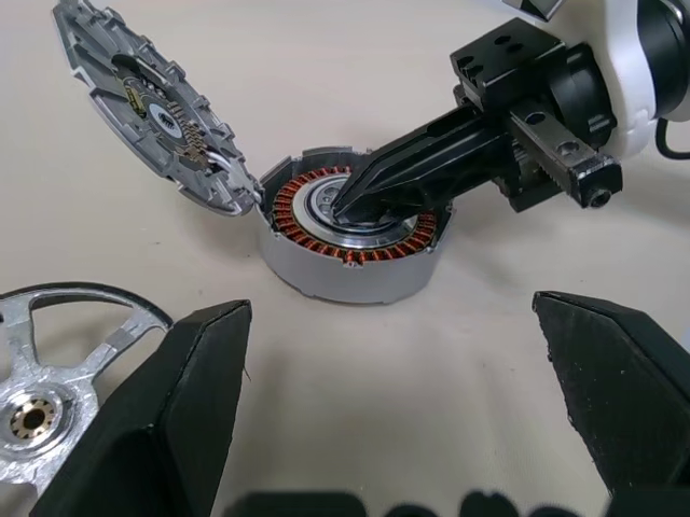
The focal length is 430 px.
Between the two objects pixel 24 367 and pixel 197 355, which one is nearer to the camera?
pixel 197 355

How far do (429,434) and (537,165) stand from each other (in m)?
0.10

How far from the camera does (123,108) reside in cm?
12.0

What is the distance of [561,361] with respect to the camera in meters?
0.09

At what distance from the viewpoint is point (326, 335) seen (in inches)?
6.58

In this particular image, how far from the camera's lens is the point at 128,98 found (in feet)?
0.42

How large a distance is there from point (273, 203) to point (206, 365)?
0.12 m

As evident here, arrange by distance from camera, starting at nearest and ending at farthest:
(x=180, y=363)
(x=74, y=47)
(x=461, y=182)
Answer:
(x=180, y=363), (x=74, y=47), (x=461, y=182)

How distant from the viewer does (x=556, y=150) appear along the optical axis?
12.6cm

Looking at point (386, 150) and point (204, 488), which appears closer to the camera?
point (204, 488)

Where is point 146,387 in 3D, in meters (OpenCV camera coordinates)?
(-0.031, 0.020, 0.065)

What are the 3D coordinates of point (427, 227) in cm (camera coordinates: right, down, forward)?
(3.4, -1.4, 18.0)

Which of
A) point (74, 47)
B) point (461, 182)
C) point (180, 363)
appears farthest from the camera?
point (461, 182)

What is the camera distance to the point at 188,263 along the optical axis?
0.602 ft

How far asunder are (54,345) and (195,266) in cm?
5.9

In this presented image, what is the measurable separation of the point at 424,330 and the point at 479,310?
29 millimetres

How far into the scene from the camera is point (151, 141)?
0.412 ft

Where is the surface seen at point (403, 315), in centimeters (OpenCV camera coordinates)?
(2.4, 2.3, 17.9)

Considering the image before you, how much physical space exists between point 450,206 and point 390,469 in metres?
0.11

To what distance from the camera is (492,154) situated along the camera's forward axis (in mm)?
159

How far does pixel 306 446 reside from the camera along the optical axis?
13.5 centimetres

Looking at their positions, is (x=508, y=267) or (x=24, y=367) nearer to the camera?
(x=24, y=367)

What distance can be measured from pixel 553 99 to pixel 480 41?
3.9 cm
